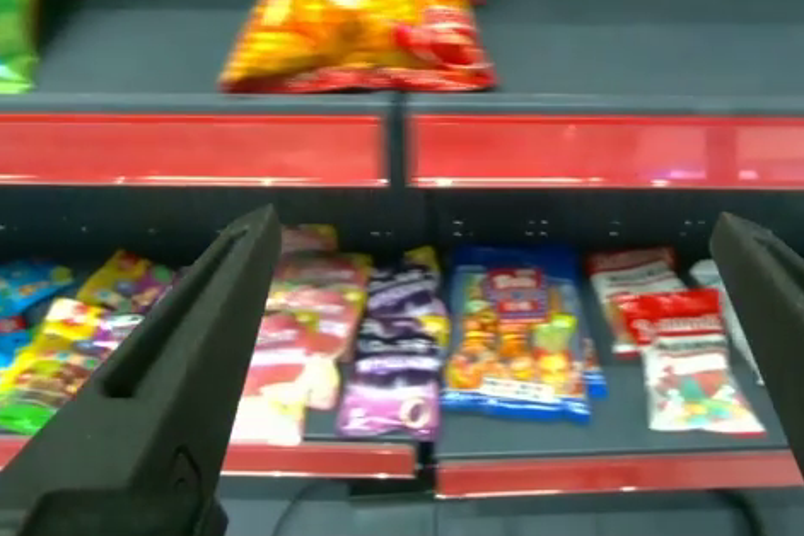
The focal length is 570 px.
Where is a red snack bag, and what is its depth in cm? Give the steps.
Position in the image: (673, 320)
Opposite edges: (671, 292), (706, 429)
Size in the image = sqrt((706 - 671)^2 + (429 - 292)^2) = 141 px
True size ≈ 14.3 cm
Distance from the camera = focal length * true size / size in the image = 570 * 14.3 / 141 = 57.8 cm
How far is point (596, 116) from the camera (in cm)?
27.8
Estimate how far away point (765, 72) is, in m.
0.305
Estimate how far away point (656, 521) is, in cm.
78.6
